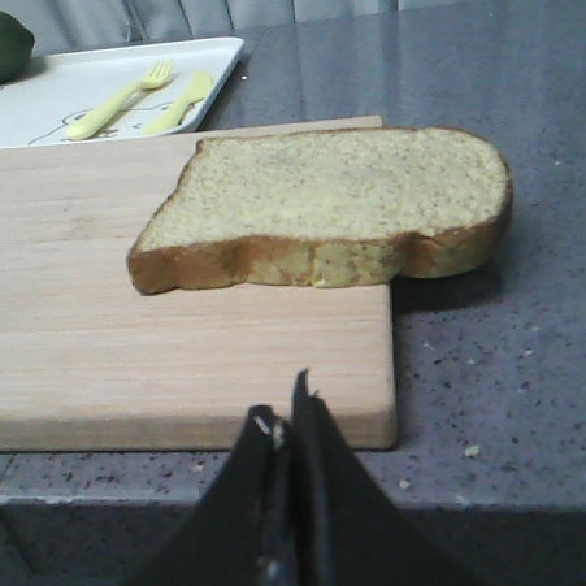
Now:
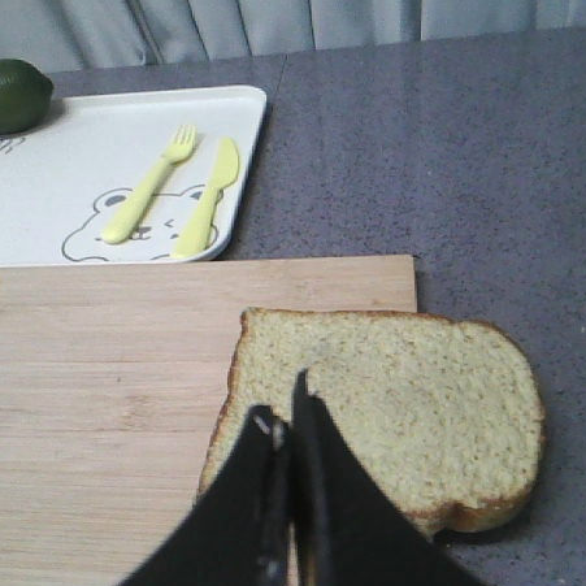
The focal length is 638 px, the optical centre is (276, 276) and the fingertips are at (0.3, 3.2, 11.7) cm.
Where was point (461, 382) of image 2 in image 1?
[423, 163]
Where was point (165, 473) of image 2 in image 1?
[104, 263]
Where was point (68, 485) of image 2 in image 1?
out of view
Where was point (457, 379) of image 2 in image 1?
[418, 161]
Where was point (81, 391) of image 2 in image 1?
[24, 219]
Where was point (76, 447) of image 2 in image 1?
[10, 254]
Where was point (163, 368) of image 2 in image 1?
[113, 199]
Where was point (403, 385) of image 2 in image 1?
[361, 168]
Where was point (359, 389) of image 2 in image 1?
[314, 174]
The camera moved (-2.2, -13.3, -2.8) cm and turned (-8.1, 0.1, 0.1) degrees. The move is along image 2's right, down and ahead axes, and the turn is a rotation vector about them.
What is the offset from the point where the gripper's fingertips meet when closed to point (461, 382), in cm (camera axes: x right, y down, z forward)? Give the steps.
Same point in image 1: (423, 163)
Lens distortion: small
Without the rotation = (423, 163) rotated by (8.1, -0.1, -0.1) degrees = (427, 67)
Shift in y = 67 - 382 = -315 px
Pixels from centre = 67 - 276 = -209 px
Depth = (focal length · move down - pixels from centre · move ahead) / shift = (638 · (-13.3) - (-209) · (-2.8)) / (-315) = (-8485.4 - 585.2) / (-315) = -9070.6 / (-315) = 28.8 cm
Right of the camera = (x - centre x) · depth / focal length = (461 - 276) · 28.8 / 638 = 8.4 cm
Down from the camera = (y - centre y) · depth / focal length = (382 - 276) · 28.8 / 638 = 4.8 cm
Offset = (right, down, depth) - fingertips = (8.4, 4.8, 28.8) - (0.3, 3.2, 11.7) = (8.1, 1.6, 17.1) cm
Is that point where the fingertips would close? no
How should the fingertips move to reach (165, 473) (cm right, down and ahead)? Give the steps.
Same point in image 1: (104, 263)
Lens distortion: small
Without the rotation = (104, 263) rotated by (8.1, -0.1, -0.1) degrees = (100, 172)
Shift in y = 172 - 473 = -301 px
Pixels from centre = 172 - 276 = -104 px
Depth = (focal length · move down - pixels from centre · move ahead) / shift = (638 · (-13.3) - (-104) · (-2.8)) / (-301) = (-8485.4 - 291.2) / (-301) = -8776.6 / (-301) = 29.2 cm
Right of the camera = (x - centre x) · depth / focal length = (165 - 276) · 29.2 / 638 = -5.1 cm
Down from the camera = (y - centre y) · depth / focal length = (473 - 276) · 29.2 / 638 = 9.0 cm
Offset = (right, down, depth) - fingertips = (-5.1, 9.0, 29.2) - (0.3, 3.2, 11.7) = (-5.4, 5.8, 17.5) cm
Is that point where the fingertips would close? no
